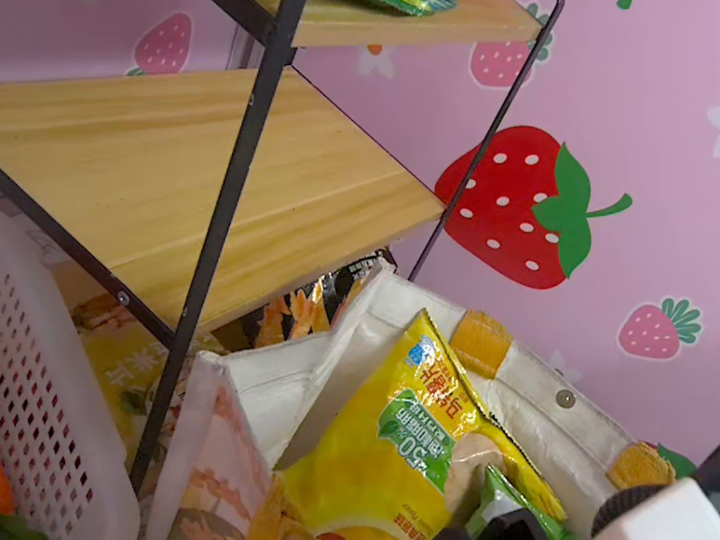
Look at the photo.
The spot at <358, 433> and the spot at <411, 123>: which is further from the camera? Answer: the spot at <411, 123>
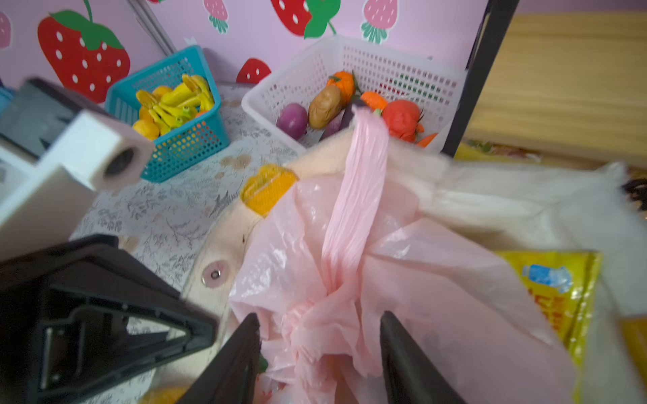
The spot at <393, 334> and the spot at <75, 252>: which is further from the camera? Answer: the spot at <75, 252>
